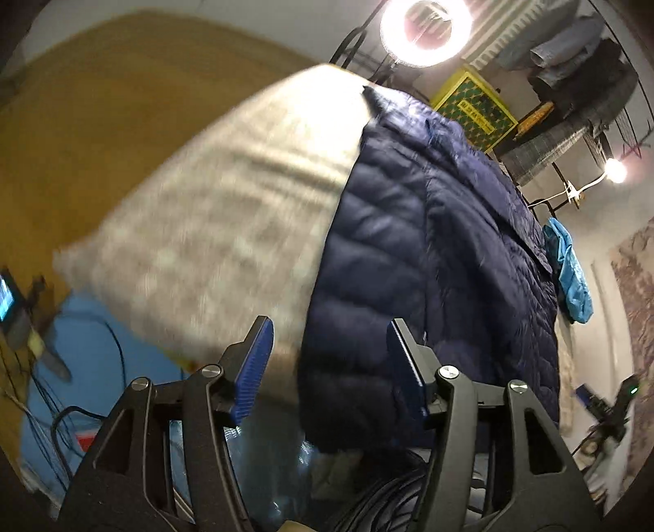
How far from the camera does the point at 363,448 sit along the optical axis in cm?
13.7

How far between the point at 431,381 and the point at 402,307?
122 mm

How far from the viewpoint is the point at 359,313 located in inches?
6.92

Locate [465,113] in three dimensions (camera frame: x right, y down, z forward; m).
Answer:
(0.592, -0.648, 0.819)

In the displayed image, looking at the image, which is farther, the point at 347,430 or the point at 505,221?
the point at 505,221

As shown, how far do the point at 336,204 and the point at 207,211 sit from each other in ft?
0.37

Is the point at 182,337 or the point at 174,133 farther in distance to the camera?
the point at 174,133

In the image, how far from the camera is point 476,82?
69.6 centimetres

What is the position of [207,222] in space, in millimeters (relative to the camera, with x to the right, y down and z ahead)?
(-87, -32, 168)

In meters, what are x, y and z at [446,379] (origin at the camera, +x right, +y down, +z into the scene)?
(0.039, 0.037, 0.070)

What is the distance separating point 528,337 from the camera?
0.22 meters

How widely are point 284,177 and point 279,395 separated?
17.6cm

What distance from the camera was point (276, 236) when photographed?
18.6 cm

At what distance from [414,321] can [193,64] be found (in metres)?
1.19

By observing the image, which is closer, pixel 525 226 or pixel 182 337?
pixel 182 337

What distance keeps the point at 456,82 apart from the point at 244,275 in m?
1.12

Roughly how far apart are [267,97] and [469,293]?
13.38 inches

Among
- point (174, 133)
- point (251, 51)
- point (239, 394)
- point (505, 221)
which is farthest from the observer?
point (251, 51)

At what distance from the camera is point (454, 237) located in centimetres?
26.1

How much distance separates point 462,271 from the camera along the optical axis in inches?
9.68

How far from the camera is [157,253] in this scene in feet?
0.47

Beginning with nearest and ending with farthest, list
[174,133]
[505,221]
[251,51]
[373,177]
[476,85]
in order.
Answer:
1. [373,177]
2. [505,221]
3. [174,133]
4. [476,85]
5. [251,51]

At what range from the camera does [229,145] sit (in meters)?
0.21
